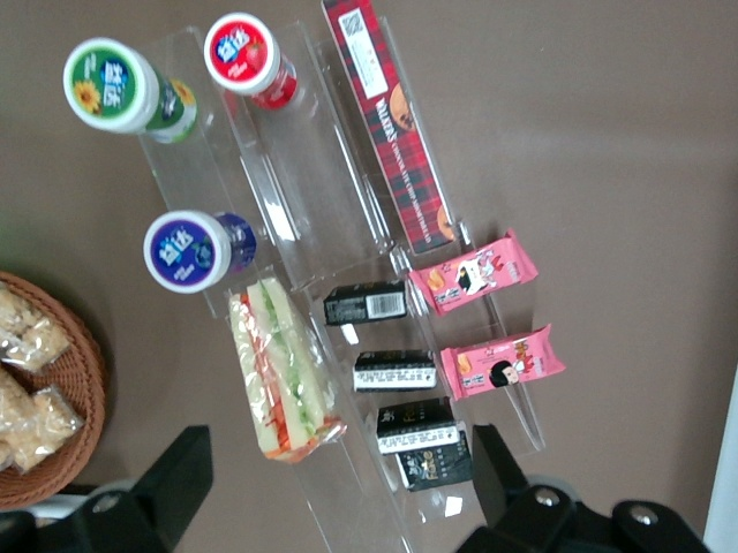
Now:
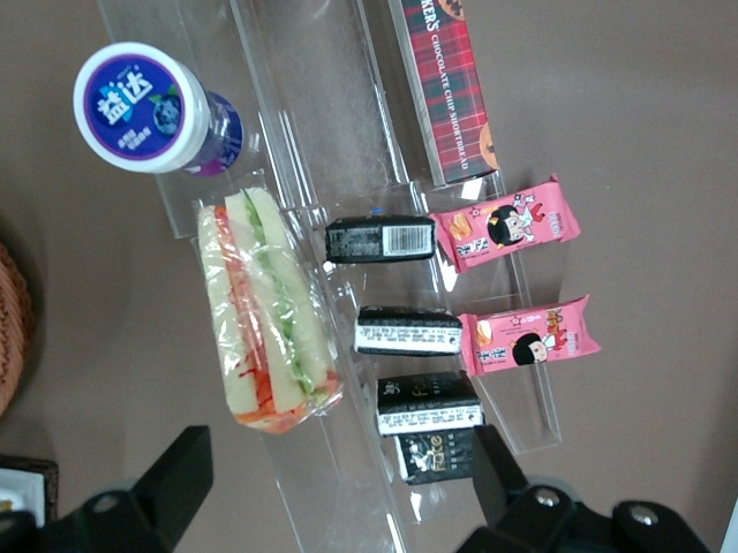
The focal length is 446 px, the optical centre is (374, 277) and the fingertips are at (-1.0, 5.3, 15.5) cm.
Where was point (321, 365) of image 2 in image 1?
[320, 414]
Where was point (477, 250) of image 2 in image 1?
[451, 298]
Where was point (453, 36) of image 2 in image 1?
[408, 143]
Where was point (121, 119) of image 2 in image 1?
[175, 261]
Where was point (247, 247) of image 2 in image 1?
[265, 328]
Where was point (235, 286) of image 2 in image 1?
[259, 359]
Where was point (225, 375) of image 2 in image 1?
[256, 426]
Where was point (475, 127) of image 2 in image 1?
[433, 209]
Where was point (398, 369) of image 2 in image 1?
[395, 399]
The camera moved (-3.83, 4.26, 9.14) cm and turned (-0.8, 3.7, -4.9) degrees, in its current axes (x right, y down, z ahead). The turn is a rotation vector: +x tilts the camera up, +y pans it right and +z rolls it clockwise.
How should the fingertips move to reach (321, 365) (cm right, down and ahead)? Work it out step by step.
Same point in image 1: (320, 414)
Lens distortion: small
Without the rotation = (320, 414) rotated by (0.8, -3.7, 4.9) degrees = (279, 402)
Parallax in x = 279 - 321 = -42 px
Pixels from centre = 279 - 374 = -95 px
Depth = (focal length * move right - pixels from centre * move ahead) / parallax = (446 * (-3.83) - (-95) * 9.14) / (-42) = (-1708.18 - (-868.3)) / (-42) = -839.88 / (-42) = 20.0 cm
Right of the camera = (x - centre x) * depth / focal length = (321 - 374) * 20.0 / 446 = -2.4 cm
Down from the camera = (y - centre y) * depth / focal length = (365 - 277) * 20.0 / 446 = 3.9 cm
From the fingertips = (right, down, depth) - fingertips = (-2.4, 3.9, 20.0) - (-1.0, 5.3, 15.5) = (-1.4, -1.4, 4.5) cm
Between the fingers? no
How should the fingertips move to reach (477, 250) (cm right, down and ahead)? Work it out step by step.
Same point in image 1: (451, 298)
Lens distortion: small
Without the rotation = (451, 298) rotated by (0.8, -3.7, 4.9) degrees = (420, 297)
Parallax in x = 420 - 477 = -57 px
Pixels from centre = 420 - 374 = 46 px
Depth = (focal length * move right - pixels from centre * move ahead) / parallax = (446 * (-3.83) - 46 * 9.14) / (-57) = (-1708.18 - 420.44) / (-57) = -2128.62 / (-57) = 37.3 cm
Right of the camera = (x - centre x) * depth / focal length = (477 - 374) * 37.3 / 446 = 8.6 cm
Down from the camera = (y - centre y) * depth / focal length = (250 - 277) * 37.3 / 446 = -2.3 cm
From the fingertips = (right, down, depth) - fingertips = (8.6, -2.3, 37.3) - (-1.0, 5.3, 15.5) = (9.6, -7.6, 21.8) cm
Between the fingers? no
